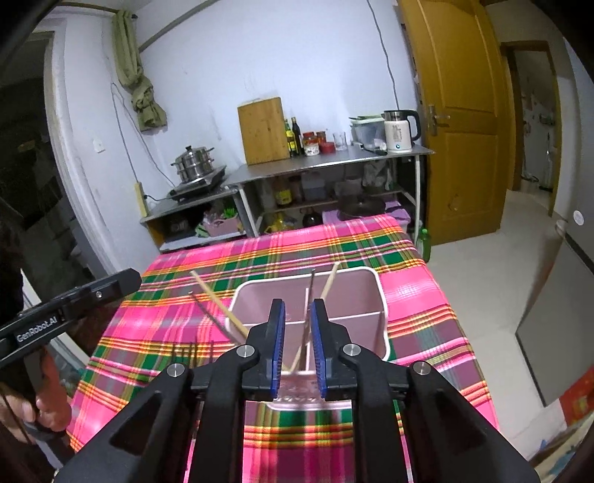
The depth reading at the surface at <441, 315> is 292 mm.
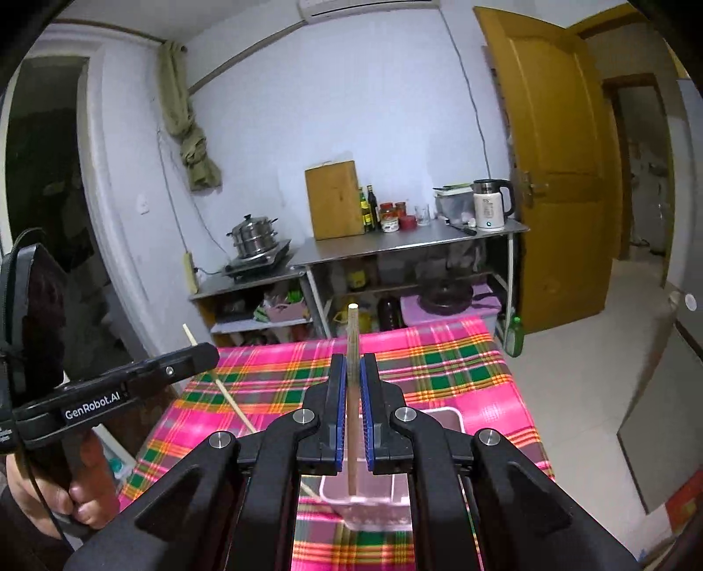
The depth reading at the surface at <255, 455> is 65 mm.
